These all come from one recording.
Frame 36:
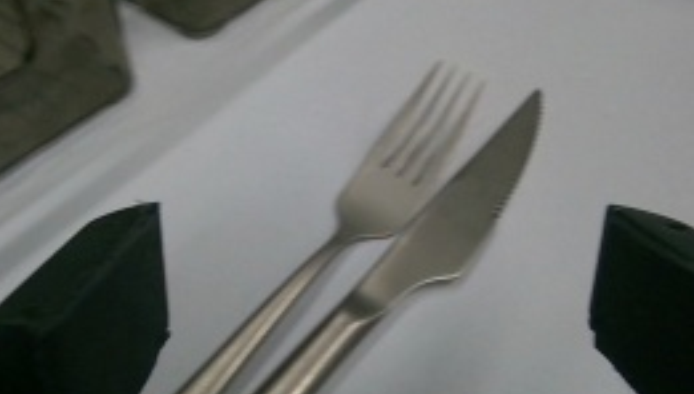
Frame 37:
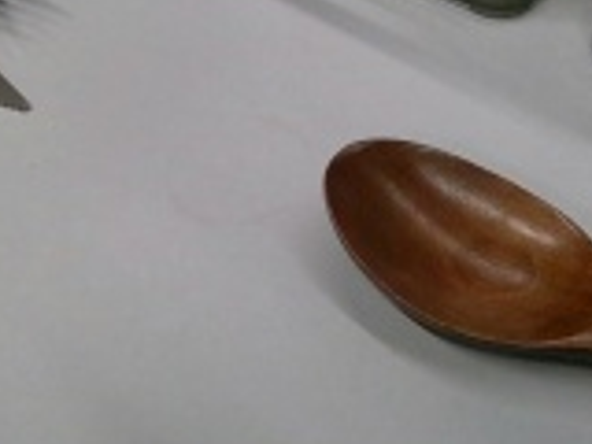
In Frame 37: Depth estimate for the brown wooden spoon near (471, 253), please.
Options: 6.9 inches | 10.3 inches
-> 6.9 inches
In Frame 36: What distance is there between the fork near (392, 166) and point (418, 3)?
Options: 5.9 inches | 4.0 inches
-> 4.0 inches
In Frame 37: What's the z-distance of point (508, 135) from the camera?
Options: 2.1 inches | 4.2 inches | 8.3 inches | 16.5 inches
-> 8.3 inches
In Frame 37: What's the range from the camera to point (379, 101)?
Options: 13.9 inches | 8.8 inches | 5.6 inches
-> 8.8 inches
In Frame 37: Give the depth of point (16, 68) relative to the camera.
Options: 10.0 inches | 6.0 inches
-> 10.0 inches
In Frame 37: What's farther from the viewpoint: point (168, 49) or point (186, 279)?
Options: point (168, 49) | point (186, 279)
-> point (168, 49)
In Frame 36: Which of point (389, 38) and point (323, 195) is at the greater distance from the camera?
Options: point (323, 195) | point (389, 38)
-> point (389, 38)
